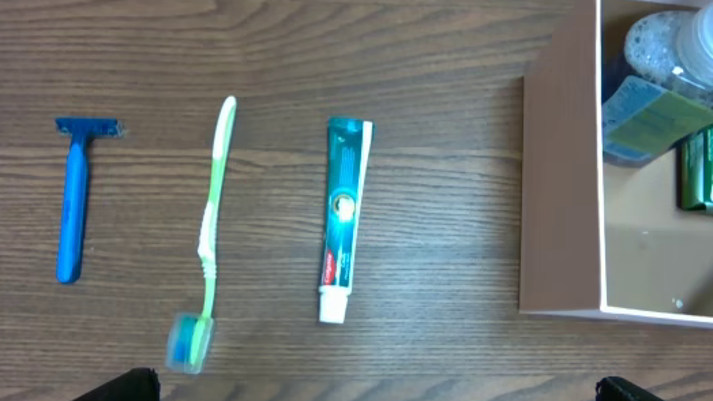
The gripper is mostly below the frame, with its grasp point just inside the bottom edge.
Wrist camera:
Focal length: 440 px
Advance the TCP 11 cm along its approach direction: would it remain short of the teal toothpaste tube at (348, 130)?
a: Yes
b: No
a
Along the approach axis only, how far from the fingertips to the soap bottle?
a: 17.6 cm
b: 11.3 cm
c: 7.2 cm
a
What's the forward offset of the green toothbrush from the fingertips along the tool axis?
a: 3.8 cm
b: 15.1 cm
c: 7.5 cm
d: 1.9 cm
b
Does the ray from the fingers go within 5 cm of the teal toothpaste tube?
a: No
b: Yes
b
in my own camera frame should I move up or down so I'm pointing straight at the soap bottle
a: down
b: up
b
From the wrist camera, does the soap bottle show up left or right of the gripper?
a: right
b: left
a
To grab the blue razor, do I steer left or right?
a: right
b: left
b
